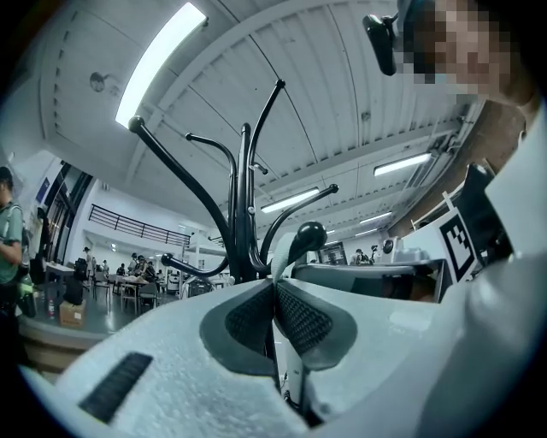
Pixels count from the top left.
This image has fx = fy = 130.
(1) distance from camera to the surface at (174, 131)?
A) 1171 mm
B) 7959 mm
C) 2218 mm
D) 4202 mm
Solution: A
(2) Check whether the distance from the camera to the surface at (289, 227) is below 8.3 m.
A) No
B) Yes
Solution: B
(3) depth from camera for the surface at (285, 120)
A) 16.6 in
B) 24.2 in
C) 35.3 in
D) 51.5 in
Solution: D
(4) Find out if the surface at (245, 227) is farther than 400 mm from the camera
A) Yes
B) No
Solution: B
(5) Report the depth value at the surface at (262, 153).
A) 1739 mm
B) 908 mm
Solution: A
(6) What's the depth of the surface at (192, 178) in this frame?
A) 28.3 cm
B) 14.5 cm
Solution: B
